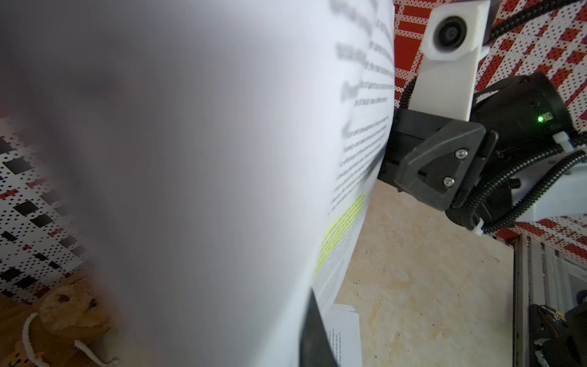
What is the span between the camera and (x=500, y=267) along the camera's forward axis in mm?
509

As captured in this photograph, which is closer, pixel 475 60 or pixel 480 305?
pixel 475 60

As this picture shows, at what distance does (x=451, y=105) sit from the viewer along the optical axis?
0.523ft

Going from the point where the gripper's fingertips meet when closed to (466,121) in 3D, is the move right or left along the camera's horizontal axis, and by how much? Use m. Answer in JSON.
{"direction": "right", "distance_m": 0.115}

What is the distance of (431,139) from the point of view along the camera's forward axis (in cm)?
13.5

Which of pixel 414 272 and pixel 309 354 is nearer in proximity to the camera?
pixel 309 354

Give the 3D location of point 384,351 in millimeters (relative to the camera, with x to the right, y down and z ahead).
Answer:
(160, 292, 377)

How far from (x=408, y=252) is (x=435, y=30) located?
493 mm

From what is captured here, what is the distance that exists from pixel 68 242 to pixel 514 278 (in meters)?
0.99

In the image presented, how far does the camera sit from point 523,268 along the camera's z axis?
505 mm

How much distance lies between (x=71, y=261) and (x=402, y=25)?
3.050 feet

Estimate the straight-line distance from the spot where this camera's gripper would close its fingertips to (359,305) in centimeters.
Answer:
40.5

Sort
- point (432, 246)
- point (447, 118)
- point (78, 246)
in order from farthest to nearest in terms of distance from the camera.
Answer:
point (432, 246)
point (78, 246)
point (447, 118)

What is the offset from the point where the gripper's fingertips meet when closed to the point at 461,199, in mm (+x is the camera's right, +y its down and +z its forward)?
(126, -38, 62)

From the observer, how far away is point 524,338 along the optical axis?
15.94 inches

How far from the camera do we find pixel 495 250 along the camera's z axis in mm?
544

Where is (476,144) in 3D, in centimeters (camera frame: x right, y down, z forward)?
(11.9, -2.3, 13.6)

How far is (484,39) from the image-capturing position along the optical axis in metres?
0.14

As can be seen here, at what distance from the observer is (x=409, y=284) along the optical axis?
18.27 inches

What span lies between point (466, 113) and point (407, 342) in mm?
416

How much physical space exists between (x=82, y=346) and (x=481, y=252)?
0.84 meters

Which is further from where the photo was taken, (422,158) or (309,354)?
(422,158)

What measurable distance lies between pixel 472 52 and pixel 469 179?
0.277 feet

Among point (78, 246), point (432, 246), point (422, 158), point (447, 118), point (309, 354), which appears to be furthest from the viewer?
point (432, 246)

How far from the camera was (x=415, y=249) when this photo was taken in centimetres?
52.8

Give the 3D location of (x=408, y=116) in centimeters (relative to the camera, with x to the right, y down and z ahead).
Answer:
(9.2, -5.1, 17.1)

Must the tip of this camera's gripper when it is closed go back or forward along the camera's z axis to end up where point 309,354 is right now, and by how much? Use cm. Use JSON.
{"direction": "back", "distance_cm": 3.5}
